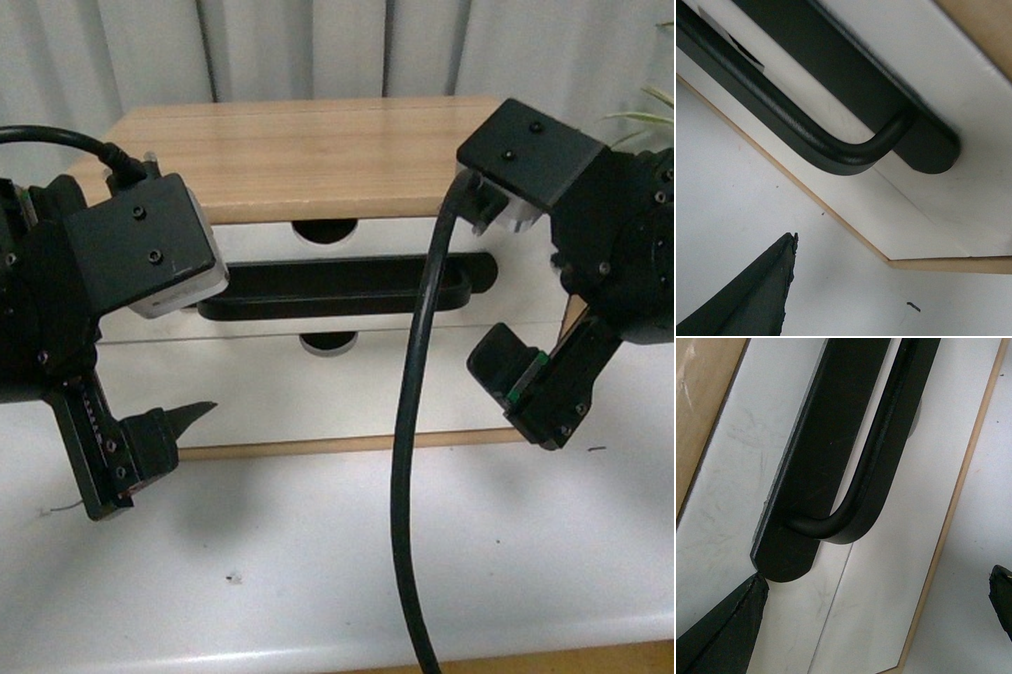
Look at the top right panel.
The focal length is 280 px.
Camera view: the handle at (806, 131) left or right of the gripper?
Left.
